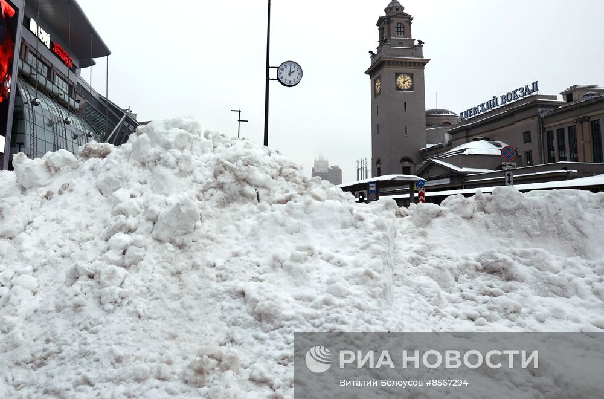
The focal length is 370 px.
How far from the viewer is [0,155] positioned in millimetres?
21737

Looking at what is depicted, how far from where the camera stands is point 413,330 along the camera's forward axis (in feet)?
12.2

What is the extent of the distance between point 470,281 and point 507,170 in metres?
7.24

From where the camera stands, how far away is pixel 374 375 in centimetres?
316

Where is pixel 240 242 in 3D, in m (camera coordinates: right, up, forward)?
(-0.76, -0.53, 4.63)

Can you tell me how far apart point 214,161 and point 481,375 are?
4.34 metres

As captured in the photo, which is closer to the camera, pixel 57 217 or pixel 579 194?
pixel 57 217

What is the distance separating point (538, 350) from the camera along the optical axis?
3.51 m

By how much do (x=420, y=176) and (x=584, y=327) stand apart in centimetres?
4610

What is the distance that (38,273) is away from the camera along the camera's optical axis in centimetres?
394

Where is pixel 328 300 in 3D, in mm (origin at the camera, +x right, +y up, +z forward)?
(262, -991, 3709)

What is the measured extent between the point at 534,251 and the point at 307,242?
9.65 feet

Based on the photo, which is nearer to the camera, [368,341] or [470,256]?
[368,341]

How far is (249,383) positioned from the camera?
9.81ft

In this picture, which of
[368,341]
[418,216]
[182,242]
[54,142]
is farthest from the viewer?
[54,142]

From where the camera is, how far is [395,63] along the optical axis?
5356cm

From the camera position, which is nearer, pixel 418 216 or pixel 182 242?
pixel 182 242

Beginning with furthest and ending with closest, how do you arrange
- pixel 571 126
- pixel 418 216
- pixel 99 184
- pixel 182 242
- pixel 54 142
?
pixel 571 126 → pixel 54 142 → pixel 418 216 → pixel 99 184 → pixel 182 242

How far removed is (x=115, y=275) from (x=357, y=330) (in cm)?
247

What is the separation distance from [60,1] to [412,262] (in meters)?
41.1

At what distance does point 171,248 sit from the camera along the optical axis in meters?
4.32

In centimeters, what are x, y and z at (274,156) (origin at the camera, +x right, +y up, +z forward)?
(-49, 77, 653)

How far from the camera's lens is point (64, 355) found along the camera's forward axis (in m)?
3.17
